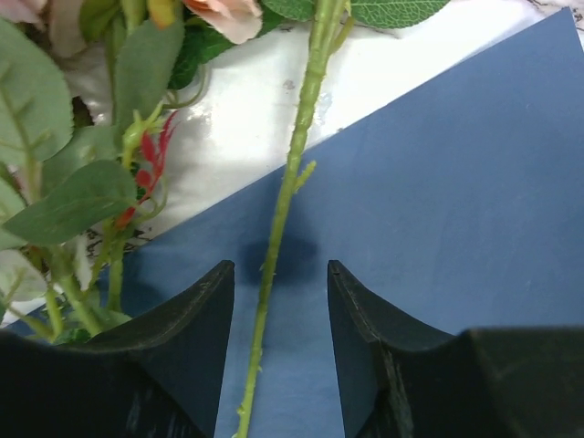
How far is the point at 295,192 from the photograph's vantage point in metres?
0.155

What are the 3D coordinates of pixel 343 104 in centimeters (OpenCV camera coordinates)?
(2.0, -4.8, 14.7)

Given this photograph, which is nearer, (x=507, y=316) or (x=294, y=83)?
(x=294, y=83)

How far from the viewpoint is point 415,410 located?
50mm

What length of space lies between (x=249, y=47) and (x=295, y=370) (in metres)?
0.153

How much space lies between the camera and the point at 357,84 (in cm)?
14.5

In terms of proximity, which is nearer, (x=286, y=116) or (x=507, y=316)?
(x=286, y=116)

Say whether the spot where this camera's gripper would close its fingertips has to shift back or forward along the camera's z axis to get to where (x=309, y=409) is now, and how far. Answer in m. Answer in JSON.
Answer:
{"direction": "forward", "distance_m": 0.043}

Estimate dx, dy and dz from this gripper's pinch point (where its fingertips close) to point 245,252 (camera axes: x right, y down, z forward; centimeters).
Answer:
(-1.7, -0.5, 1.5)

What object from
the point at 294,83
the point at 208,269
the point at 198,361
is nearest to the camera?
the point at 198,361

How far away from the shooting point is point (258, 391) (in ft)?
0.614

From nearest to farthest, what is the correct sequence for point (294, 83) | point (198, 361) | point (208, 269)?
point (198, 361)
point (294, 83)
point (208, 269)

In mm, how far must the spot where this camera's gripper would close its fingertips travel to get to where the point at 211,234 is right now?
36

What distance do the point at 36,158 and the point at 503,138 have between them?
0.174 m

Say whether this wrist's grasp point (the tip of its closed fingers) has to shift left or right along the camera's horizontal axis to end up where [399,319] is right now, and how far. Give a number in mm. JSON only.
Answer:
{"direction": "right", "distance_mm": 30}

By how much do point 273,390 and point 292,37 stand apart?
0.551 feet

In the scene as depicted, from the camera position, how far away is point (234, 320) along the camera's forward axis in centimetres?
17.4

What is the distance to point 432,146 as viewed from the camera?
0.504 ft

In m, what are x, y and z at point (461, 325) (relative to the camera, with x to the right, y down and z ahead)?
(0.085, 0.053, 0.181)

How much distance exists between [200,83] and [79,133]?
0.053 metres

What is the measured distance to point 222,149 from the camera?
150 mm

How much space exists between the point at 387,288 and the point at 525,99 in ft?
0.334

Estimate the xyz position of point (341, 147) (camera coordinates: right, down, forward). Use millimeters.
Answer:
(20, -31, 152)

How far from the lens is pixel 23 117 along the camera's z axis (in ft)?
0.325

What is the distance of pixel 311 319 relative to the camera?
0.176 m

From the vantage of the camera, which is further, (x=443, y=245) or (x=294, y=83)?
(x=443, y=245)

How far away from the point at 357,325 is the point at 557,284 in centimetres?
15.2
